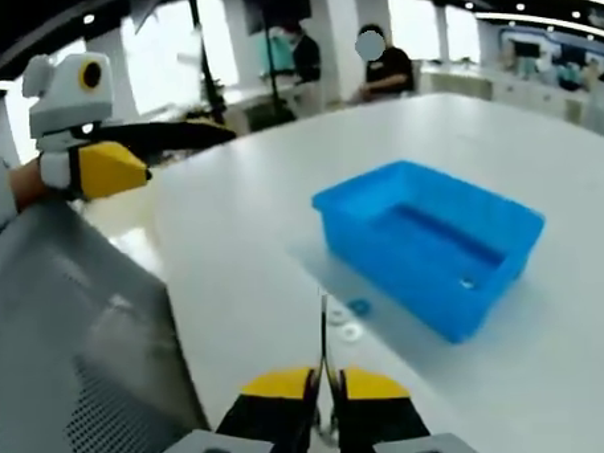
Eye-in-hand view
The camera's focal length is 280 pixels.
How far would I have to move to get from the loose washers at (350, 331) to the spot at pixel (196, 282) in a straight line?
15.8 centimeters
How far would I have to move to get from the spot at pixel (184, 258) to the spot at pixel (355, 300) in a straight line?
19.8 centimeters
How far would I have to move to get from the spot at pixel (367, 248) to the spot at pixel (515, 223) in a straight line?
13.0 centimeters
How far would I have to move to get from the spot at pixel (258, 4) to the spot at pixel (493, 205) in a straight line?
191.0 centimeters
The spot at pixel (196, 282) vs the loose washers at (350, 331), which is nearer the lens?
the loose washers at (350, 331)
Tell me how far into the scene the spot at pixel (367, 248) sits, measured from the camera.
20.3 centimeters
